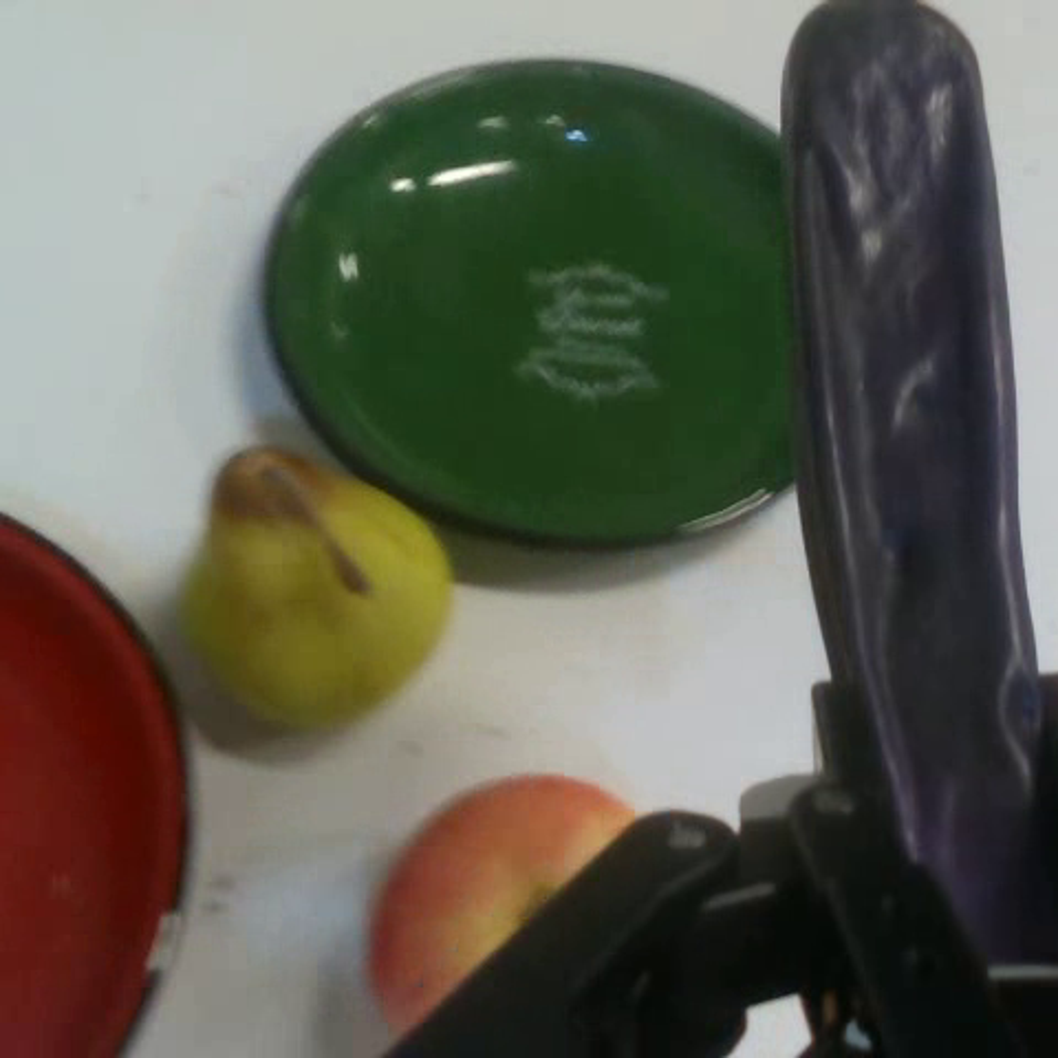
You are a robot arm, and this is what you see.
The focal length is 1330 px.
1. Please work out how wide the pear near (309, 589) is. Tell me briefly.
7 cm wide.
2. Let me check the distance from the apple near (477, 891) to the pear near (309, 589). Tell me briefly.
My estimate is 10 cm.
3. In terms of depth, which comes first from the camera: the pear near (309, 589) or the green plate near (439, 245)? Tell me briefly.
The pear is closer to the camera.
